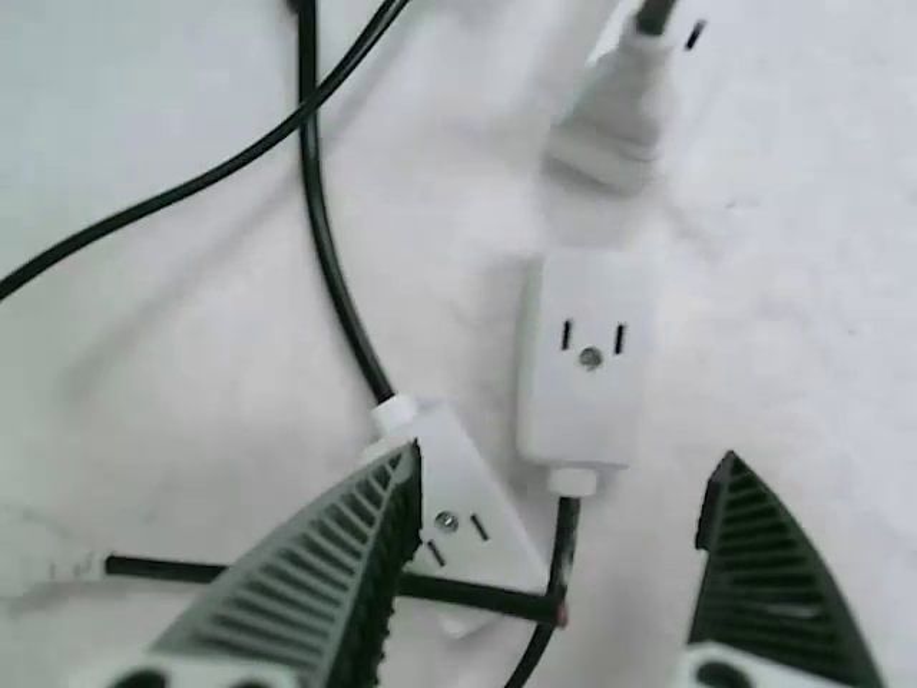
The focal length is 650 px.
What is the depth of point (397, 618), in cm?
15.7
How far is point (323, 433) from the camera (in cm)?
15.1
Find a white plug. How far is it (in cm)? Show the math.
Location: (588, 318)
Edges: (576, 496), (592, 250)
Apparent size = sqrt((592 - 576)**2 + (496 - 250)**2) = 247 px
Real size ~ 5.5 cm
Distance from the camera = focal length * real size / apparent size = 650 * 5.5 / 247 = 14.5 cm
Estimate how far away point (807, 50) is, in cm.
13.1
